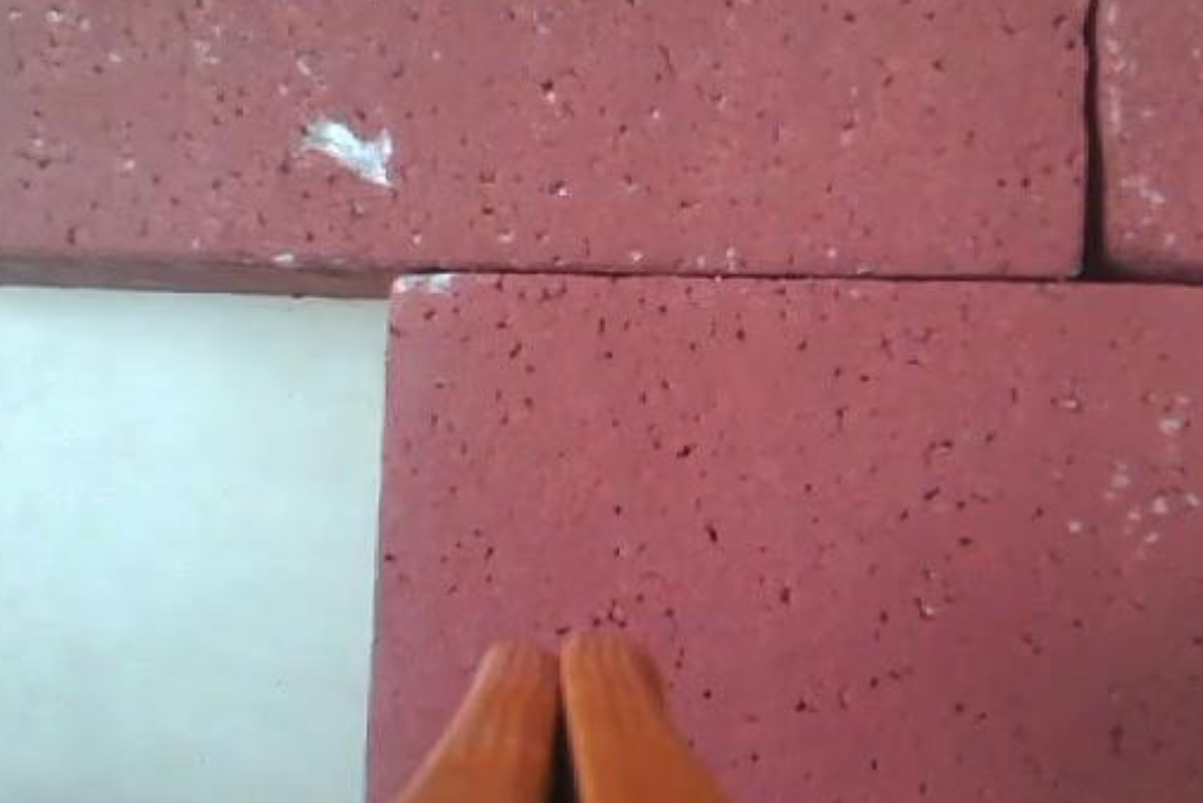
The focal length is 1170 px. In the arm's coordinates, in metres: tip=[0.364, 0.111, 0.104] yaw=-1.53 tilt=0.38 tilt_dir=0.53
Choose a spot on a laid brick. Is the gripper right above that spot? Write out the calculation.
Laid brick: at (968, 558)
Where the gripper would land: (642, 602)
Error right in the image: about 0.051 m
Error up in the image: about 0.009 m
Image right, in the arm's axes = (cos(yaw), sin(yaw)) = (cos(-1.53), sin(-1.53)) = (0.041, -0.999)
Image up, in the arm's axes = (-sin(yaw), cos(yaw)) = (0.999, 0.041)
Move = error right * image right + error up * image up = 0.051 * (0.041, -0.999) + 0.009 * (0.999, 0.041) = (0.011, -0.051) m
Goal = tip + move = (0.364, 0.111) + (0.011, -0.051) = (0.375, 0.060) m
Length of the move = sqrt(0.011^2 + (-0.051)^2) = 0.052 m
Lined up (within 0.02 m)? 0.052 >= 0.02, so no
